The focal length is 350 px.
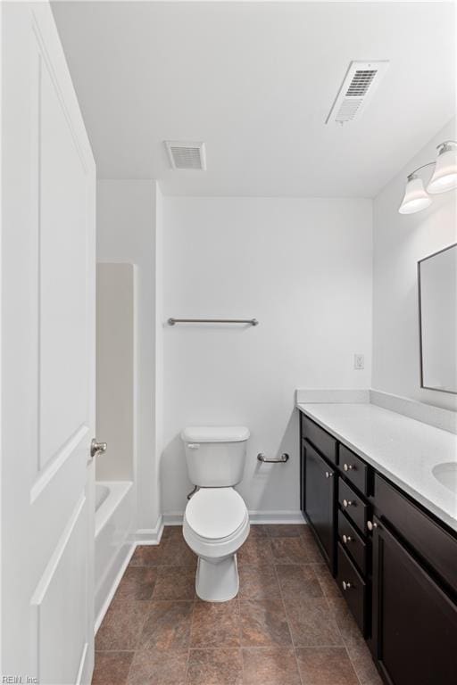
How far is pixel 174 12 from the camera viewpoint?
114cm

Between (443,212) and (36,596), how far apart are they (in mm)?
2127

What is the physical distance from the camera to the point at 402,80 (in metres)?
1.41

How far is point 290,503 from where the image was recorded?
8.30 ft

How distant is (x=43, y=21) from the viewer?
73cm

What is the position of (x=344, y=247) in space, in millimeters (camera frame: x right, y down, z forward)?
(831, -684, 2543)

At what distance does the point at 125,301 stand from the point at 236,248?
874 mm

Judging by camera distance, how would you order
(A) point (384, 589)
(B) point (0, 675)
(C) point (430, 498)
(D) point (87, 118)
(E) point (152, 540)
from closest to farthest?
(B) point (0, 675) → (C) point (430, 498) → (A) point (384, 589) → (D) point (87, 118) → (E) point (152, 540)

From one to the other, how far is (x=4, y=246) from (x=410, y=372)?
2086 mm

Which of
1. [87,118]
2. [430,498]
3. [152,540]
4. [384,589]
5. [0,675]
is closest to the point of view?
[0,675]

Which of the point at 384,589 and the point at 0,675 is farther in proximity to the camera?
the point at 384,589

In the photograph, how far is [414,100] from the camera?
1533 mm

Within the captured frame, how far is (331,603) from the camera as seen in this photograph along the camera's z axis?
68.9 inches

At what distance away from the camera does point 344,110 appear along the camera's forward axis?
157 cm

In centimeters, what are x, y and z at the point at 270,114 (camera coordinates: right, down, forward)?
(19, -105, 163)

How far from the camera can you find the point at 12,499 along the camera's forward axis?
58cm

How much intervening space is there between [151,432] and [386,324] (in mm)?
1692

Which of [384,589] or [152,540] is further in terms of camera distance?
[152,540]

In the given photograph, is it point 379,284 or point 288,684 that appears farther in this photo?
point 379,284

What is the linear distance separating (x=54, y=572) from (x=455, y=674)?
0.99 metres

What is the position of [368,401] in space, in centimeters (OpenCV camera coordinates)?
(99, 42, 251)

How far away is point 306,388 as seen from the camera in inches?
99.5

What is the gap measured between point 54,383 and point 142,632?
1399 mm
